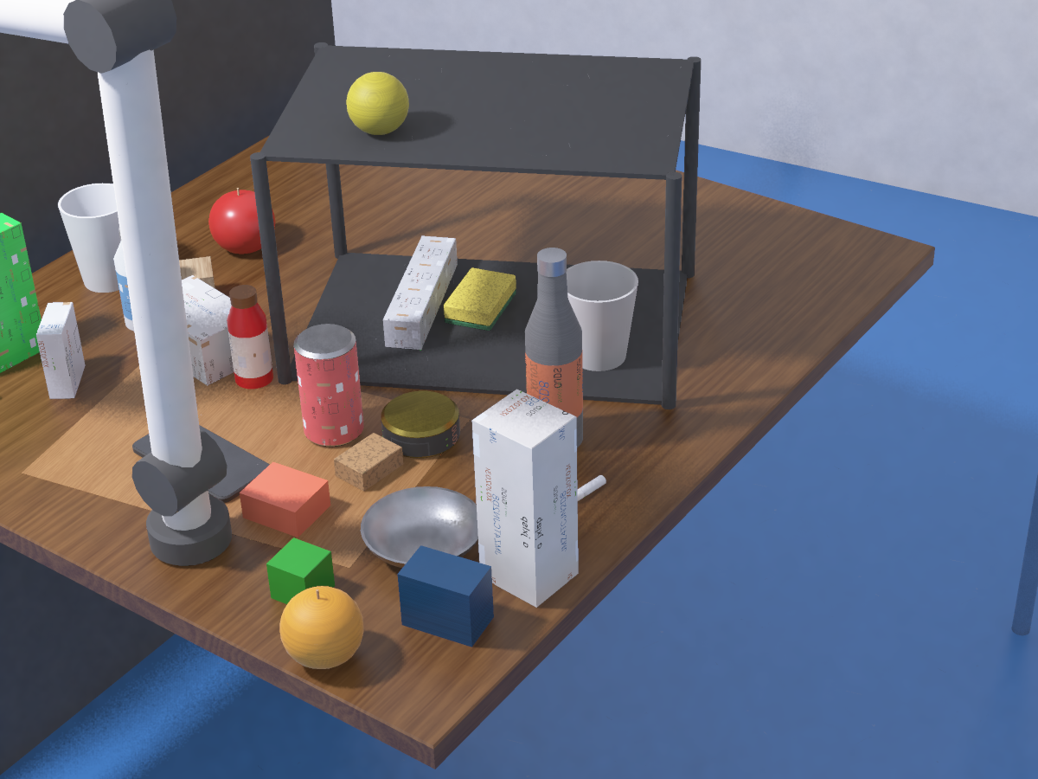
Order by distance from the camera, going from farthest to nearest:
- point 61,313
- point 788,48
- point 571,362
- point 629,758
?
point 788,48 > point 629,758 > point 61,313 > point 571,362

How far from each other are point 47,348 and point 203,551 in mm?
368

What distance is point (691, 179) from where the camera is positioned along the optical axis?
7.165ft

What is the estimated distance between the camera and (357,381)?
6.470 feet

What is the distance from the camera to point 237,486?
1931 mm

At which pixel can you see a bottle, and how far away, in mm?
(554,341), 1894 mm

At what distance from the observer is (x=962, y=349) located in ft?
11.530

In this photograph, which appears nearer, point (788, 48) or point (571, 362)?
point (571, 362)

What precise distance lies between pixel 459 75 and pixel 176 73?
0.595 meters

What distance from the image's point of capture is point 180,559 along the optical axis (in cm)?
182.9

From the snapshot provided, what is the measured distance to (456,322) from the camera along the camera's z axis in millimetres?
2177

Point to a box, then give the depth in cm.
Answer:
[368,461], 193.2 cm

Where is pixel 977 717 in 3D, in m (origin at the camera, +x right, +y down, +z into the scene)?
(0.679, 0.485, 2.717)

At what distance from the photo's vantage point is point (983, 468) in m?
3.207

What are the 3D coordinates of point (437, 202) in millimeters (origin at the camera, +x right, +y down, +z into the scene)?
(-109, -249, 2439)

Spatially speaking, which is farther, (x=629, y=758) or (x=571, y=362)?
(x=629, y=758)

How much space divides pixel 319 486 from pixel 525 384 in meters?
0.302

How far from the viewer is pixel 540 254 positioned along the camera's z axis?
1.870 meters

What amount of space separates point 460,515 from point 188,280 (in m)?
0.517
